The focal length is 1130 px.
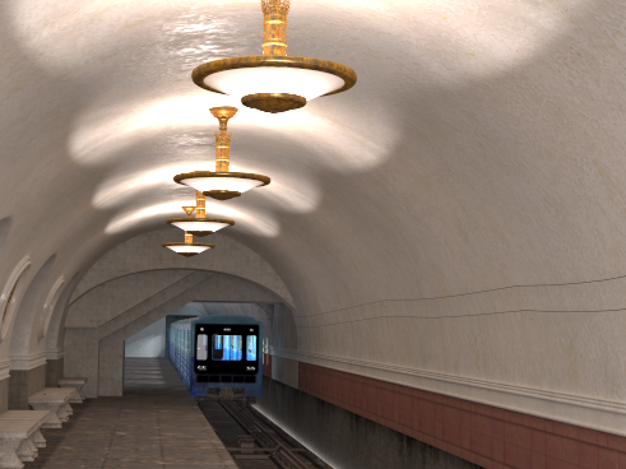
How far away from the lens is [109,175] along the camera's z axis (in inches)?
568

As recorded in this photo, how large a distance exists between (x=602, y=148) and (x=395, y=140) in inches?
138

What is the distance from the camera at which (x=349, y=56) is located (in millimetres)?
9033

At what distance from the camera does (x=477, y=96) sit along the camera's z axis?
852 centimetres

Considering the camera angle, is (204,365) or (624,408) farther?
(204,365)

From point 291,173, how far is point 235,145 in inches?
50.2

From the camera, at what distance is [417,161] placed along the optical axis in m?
11.0

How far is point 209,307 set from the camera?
57.6m

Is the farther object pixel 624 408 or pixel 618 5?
pixel 624 408

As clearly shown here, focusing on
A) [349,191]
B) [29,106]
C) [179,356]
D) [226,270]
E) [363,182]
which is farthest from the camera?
[179,356]

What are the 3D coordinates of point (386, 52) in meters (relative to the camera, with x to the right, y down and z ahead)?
(0.56, -1.38, 8.64)

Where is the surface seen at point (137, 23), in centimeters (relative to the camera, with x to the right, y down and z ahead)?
(-123, -148, 789)

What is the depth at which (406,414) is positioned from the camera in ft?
51.7

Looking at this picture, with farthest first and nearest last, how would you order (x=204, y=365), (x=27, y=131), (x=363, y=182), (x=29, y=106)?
(x=204, y=365)
(x=363, y=182)
(x=27, y=131)
(x=29, y=106)

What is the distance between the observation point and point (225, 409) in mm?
39098

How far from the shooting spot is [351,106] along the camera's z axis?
1055cm

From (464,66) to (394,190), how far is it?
446 cm

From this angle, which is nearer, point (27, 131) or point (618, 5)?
point (618, 5)

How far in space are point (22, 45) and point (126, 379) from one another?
30.6 metres

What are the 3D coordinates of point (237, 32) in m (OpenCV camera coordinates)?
(-0.58, -1.55, 8.69)

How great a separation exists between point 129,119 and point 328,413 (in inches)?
506

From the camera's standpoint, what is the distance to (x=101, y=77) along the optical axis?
9036 millimetres

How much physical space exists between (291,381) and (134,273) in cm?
499
